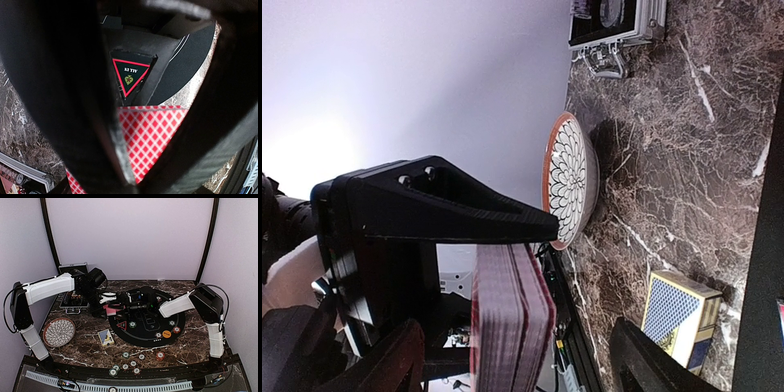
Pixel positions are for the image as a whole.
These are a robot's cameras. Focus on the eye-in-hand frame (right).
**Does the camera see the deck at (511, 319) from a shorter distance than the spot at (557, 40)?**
Yes

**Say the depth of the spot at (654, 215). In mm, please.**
Around 237 mm.

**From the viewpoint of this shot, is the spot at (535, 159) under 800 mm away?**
Yes

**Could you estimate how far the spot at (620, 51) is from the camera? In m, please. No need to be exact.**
It's roughly 0.25 m from the lens.

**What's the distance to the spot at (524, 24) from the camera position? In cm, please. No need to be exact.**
47 cm or so.

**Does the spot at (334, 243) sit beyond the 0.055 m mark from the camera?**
Yes

